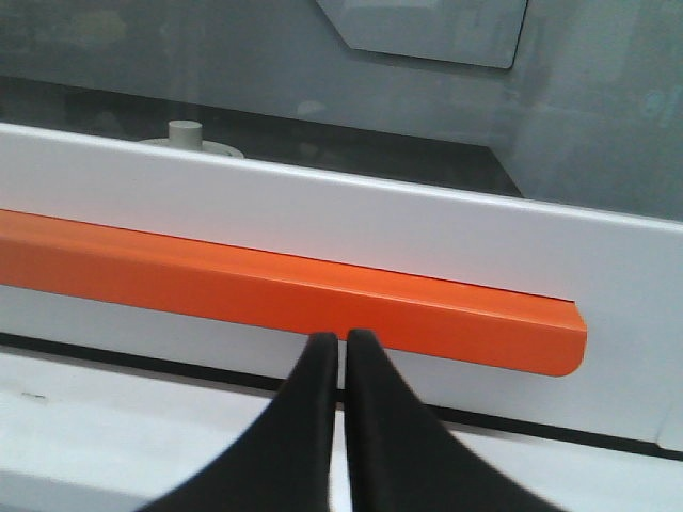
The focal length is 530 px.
In this picture, how far from the camera is the surface at [445, 303]?
Options: 13.2 centimetres | 20.6 centimetres
20.6 centimetres
Need depth of the surface at [644, 296] from the camera.
Options: 10.2 centimetres | 21.1 centimetres | 4.9 centimetres
21.1 centimetres
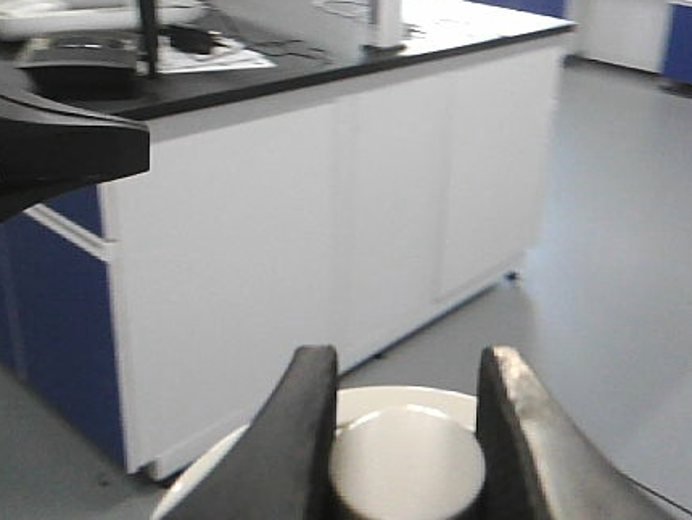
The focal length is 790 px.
In this picture, how far from the camera is the surface at [549, 298]?
Options: 465.1 centimetres | 226.2 centimetres
226.2 centimetres
Need depth of the surface at [547, 33] from the camera.
Options: 898.5 centimetres | 198.9 centimetres | 422.7 centimetres | 93.6 centimetres
198.9 centimetres
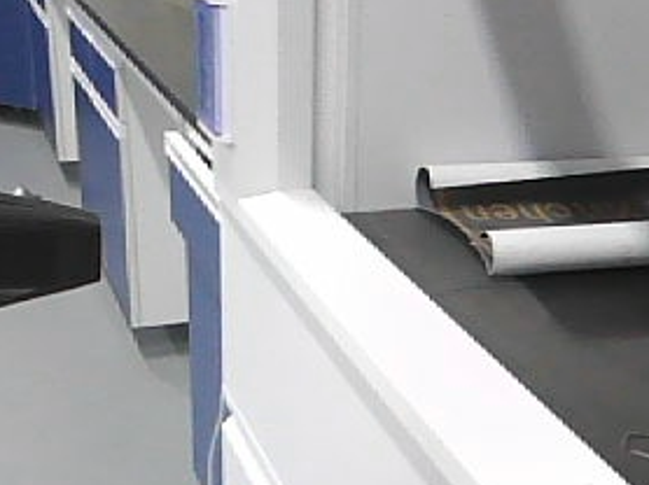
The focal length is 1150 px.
In this picture, how far from the camera is the surface at [407, 301]?
Options: 40.3 centimetres | 71.7 centimetres
71.7 centimetres
Need depth of the surface at [629, 94] from the camera.
Options: 99.9 centimetres | 23.6 centimetres | 48.5 centimetres | 205.6 centimetres
99.9 centimetres
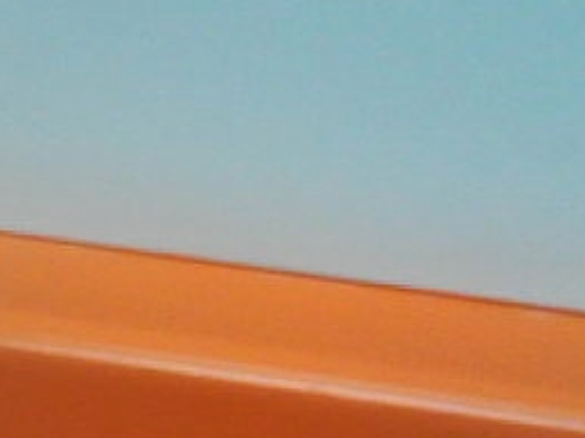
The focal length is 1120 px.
In this picture, how far from the camera is the surface at [479, 68]?
Options: 9.6 centimetres | 39.5 centimetres | 4.7 centimetres | 19.5 centimetres
9.6 centimetres
Need depth of the surface at [475, 217] from the camera.
Options: 2.1 centimetres | 4.6 centimetres | 10.1 centimetres | 1.0 centimetres
10.1 centimetres
